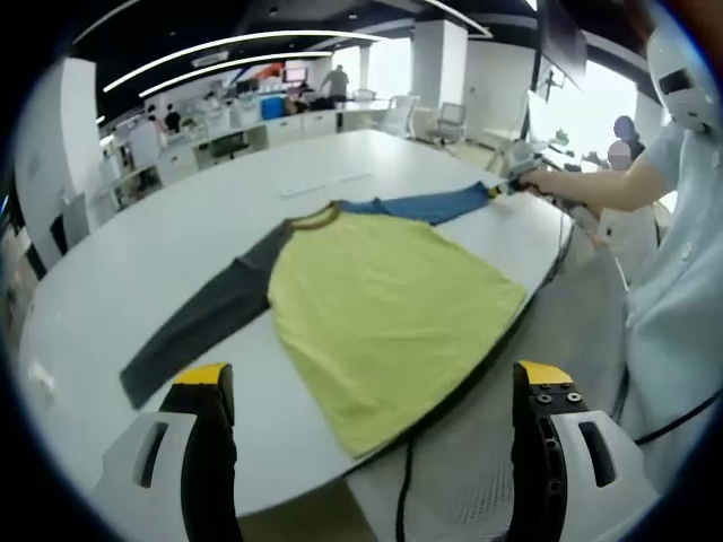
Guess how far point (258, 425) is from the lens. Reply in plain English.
Point (258, 425) sits about 8 inches away.
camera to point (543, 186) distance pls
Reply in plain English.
17 inches, roughly.
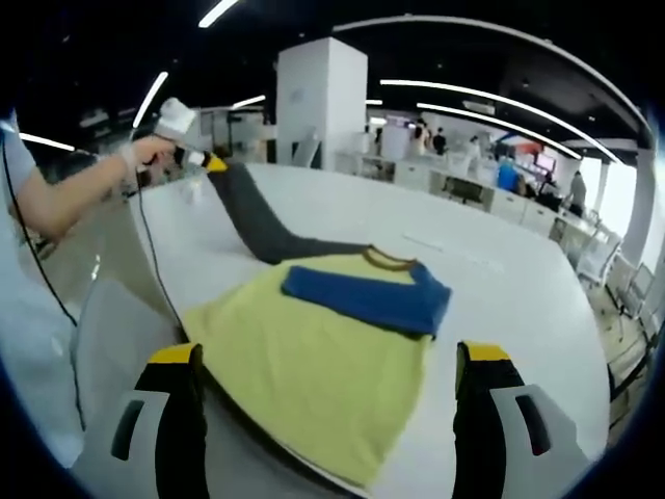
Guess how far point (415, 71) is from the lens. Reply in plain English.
Point (415, 71) sits about 138 inches away.
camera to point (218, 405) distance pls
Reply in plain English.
8 inches, roughly.
